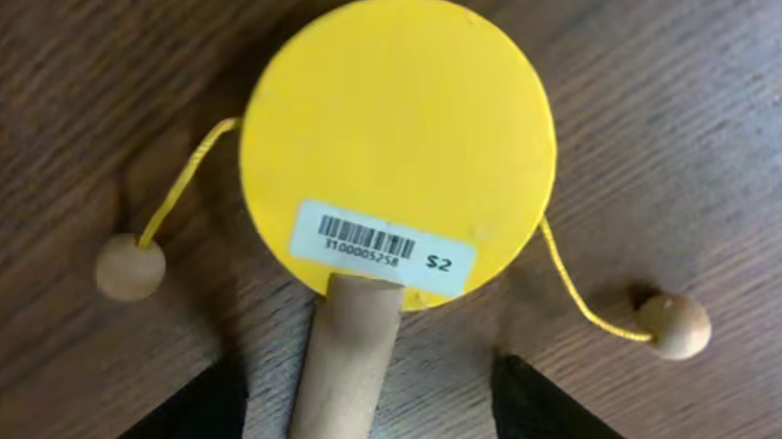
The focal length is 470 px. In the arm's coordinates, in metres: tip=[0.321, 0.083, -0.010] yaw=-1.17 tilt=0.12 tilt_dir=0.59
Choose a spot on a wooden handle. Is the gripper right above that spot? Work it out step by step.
Wooden handle: at (342, 373)
Spot straight below the gripper: (368, 381)
Error right in the image ≈ -0.005 m
Error up in the image ≈ 0.010 m
Image right, in the arm's axes = (cos(yaw), sin(yaw)) = (cos(-1.17), sin(-1.17)) = (0.390, -0.921)
Image up, in the arm's axes = (-sin(yaw), cos(yaw)) = (0.921, 0.390)
Move = error right × image right + error up × image up = -0.005 × (0.390, -0.921) + 0.010 × (0.921, 0.390) = (0.007, 0.009) m
New position = tip + move = (0.321, 0.083) + (0.007, 0.009) = (0.328, 0.092) m
Distance to move = √(0.007² + 0.009²) = 0.011 m
Lined up (within 0.02 m)? 0.011 < 0.02, so yes
